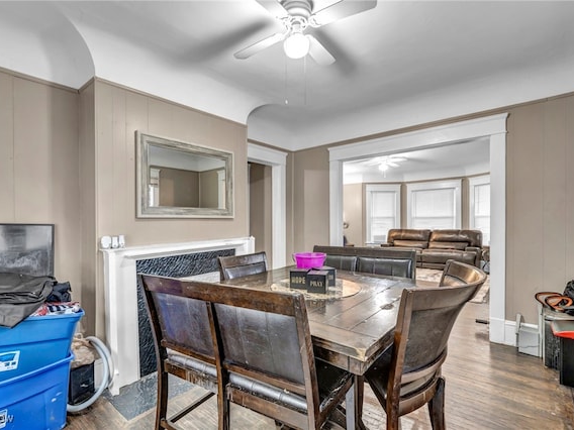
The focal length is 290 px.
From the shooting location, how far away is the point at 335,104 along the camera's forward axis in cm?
348

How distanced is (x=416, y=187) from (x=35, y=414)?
8.59 metres

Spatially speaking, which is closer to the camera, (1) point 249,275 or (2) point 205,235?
(1) point 249,275

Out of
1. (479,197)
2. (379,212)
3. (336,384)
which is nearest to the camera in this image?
(336,384)

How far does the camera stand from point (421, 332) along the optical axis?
1.11 m

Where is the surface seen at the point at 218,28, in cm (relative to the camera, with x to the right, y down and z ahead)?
(-49, -132, 208)

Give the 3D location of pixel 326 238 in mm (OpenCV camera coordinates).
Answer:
(558, 335, 4162)

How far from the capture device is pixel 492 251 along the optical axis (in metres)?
2.97

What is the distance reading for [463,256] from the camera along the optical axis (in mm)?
6301

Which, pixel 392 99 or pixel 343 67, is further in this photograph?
pixel 392 99

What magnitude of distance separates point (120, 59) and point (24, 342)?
199cm

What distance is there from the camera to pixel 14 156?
78.9 inches

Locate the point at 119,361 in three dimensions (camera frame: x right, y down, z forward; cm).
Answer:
(-122, 107, 211)

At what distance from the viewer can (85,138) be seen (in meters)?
2.21

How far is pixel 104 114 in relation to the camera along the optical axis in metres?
2.14

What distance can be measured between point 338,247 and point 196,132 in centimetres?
170

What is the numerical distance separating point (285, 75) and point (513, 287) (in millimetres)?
2965

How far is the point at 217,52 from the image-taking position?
239 centimetres

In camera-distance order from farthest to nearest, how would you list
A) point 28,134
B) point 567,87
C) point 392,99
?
point 392,99
point 567,87
point 28,134

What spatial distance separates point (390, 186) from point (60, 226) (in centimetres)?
795

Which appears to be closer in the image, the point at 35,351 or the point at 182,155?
the point at 35,351

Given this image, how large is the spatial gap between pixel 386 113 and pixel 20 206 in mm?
3612

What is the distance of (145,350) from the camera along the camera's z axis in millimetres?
2297
